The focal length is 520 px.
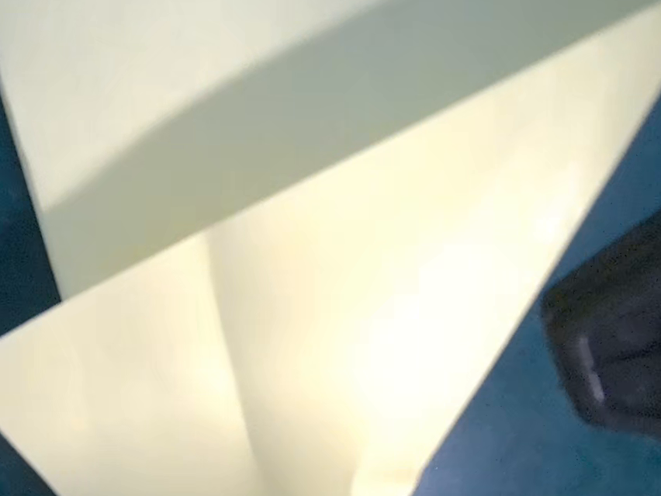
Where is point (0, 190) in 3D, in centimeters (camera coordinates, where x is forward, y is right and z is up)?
(8.8, -6.1, 1.0)

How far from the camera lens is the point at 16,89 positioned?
0.088 m

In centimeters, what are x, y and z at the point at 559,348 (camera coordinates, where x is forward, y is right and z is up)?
(7.3, 2.9, -1.3)

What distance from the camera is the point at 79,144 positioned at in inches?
3.46

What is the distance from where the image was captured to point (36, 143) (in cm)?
8.8

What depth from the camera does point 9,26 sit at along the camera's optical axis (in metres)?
0.088

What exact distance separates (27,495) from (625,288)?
99 millimetres

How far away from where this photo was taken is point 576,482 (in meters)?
0.144

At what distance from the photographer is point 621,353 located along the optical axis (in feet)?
0.231

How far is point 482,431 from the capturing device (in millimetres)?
132

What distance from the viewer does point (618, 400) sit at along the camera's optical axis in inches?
2.86

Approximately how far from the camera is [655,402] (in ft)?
0.233

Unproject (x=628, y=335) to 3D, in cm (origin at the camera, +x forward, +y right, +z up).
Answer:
(6.9, 3.5, -1.0)
